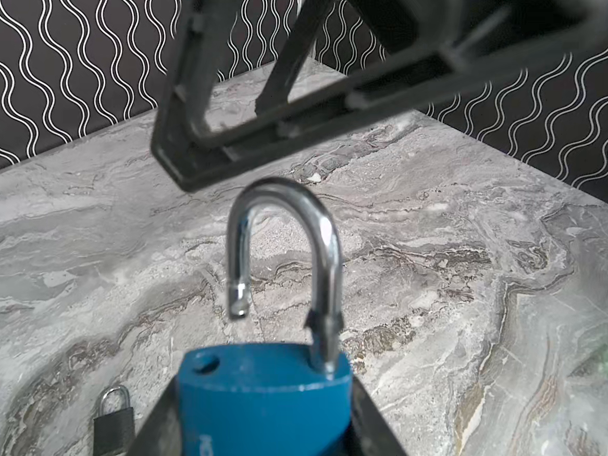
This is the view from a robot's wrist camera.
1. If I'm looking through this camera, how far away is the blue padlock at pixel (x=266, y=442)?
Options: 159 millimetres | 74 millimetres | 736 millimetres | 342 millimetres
74 millimetres
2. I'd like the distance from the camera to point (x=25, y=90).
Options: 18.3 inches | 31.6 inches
18.3 inches
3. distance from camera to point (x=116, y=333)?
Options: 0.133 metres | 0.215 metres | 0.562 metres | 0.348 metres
0.348 metres
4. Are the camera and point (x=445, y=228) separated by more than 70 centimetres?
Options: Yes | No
No
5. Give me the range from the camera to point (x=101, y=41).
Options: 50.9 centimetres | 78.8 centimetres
50.9 centimetres
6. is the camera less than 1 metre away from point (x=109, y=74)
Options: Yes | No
Yes
